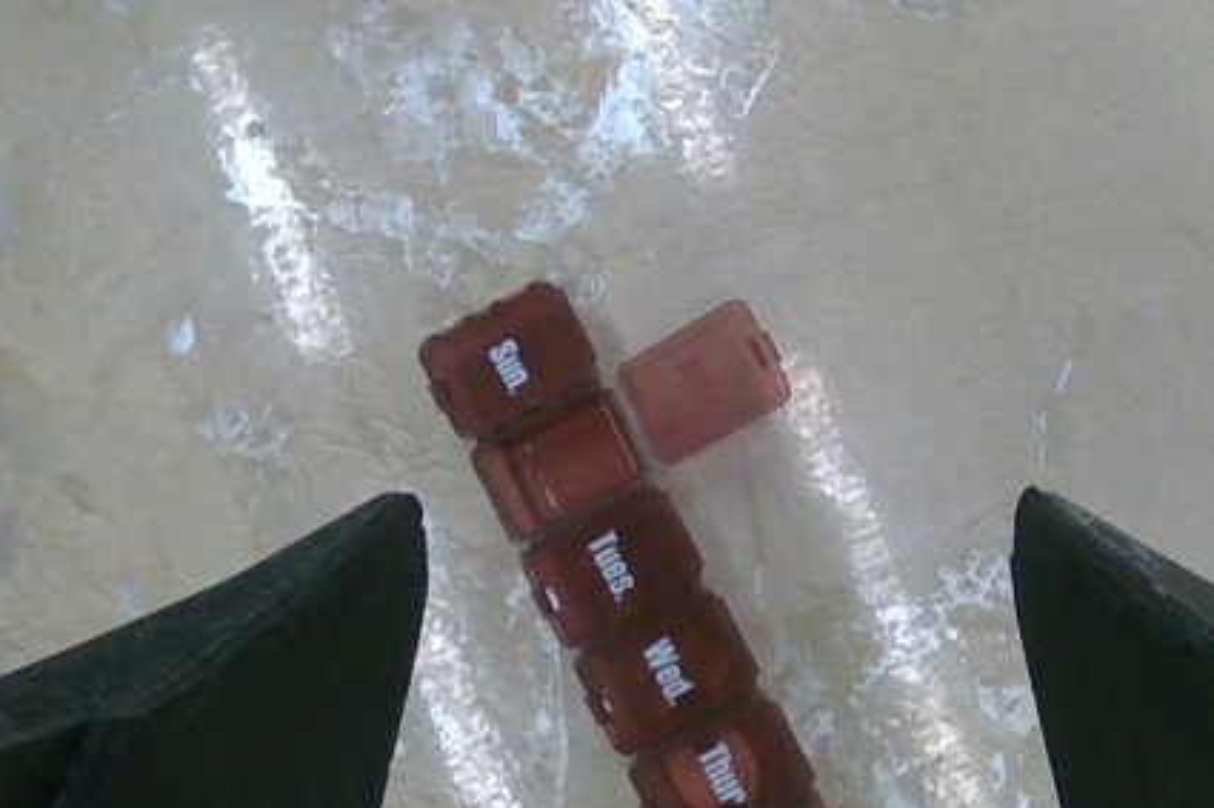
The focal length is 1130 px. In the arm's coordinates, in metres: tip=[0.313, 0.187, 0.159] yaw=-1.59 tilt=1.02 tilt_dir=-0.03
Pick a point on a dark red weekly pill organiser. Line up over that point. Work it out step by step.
Dark red weekly pill organiser: pixel (721, 772)
Going straight down, the gripper lands at: (709, 528)
Gap right in the picture ≈ 0.003 m
Gap up in the picture ≈ -0.058 m
Picture right, in the arm's axes = (cos(yaw), sin(yaw)) = (cos(-1.59), sin(-1.59)) = (-0.019, -1.000)
Picture up, in the arm's axes = (-sin(yaw), cos(yaw)) = (1.000, -0.019)
Move = gap right × picture right + gap up × picture up = 0.003 × (-0.019, -1.000) + (-0.058) × (1.000, -0.019) = (-0.058, -0.002) m
Goal = tip + move = (0.313, 0.187) + (-0.058, -0.002) = (0.255, 0.185) m
Length of the move = √((-0.058)² + (-0.002)²) = 0.058 m
Already lined up (within 0.02 m)? 0.058 ≥ 0.02, so no
